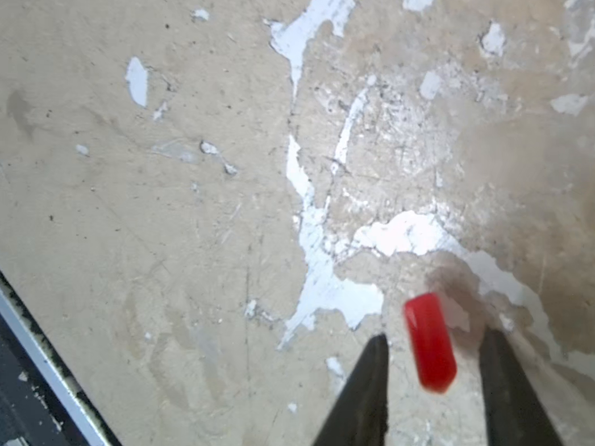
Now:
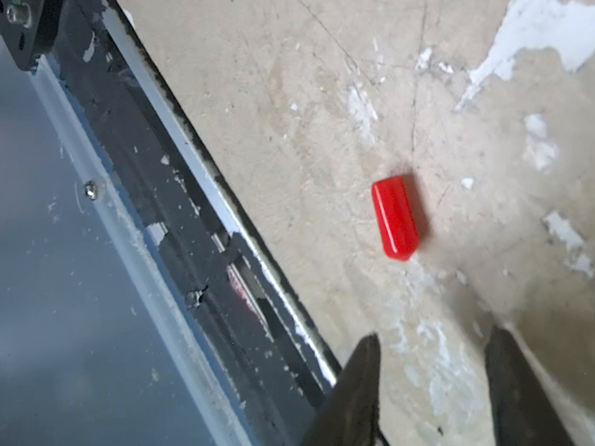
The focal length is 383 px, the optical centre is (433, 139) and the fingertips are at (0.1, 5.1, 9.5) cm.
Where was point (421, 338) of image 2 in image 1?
out of view
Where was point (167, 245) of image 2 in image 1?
out of view
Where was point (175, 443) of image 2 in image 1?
out of view
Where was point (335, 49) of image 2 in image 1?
[179, 291]
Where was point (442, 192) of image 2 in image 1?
[275, 414]
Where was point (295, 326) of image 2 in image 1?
out of view
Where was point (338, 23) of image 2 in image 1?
[181, 270]
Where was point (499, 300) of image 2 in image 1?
out of view
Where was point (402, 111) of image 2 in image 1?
[238, 347]
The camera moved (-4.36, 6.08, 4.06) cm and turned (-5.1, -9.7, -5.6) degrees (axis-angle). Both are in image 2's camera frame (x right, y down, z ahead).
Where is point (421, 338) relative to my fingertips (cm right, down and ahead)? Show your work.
Match in image 1: out of view, so can't triangulate
Depth: about 12.4 cm
Right of the camera: about -0.4 cm
Down from the camera: about 6.0 cm
Offset = (right, down, depth) - fingertips = (-0.4, 6.0, 12.4) - (0.1, 5.1, 9.5) = (-0.5, 0.9, 2.9) cm
Between the fingers? no
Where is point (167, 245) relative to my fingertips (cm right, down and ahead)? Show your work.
Match in image 1: out of view, so can't triangulate
Depth: about 18.6 cm
Right of the camera: about -12.9 cm
Down from the camera: about 4.8 cm
Offset = (right, down, depth) - fingertips = (-12.9, 4.8, 18.6) - (0.1, 5.1, 9.5) = (-13.0, -0.3, 9.1) cm
Between the fingers? no
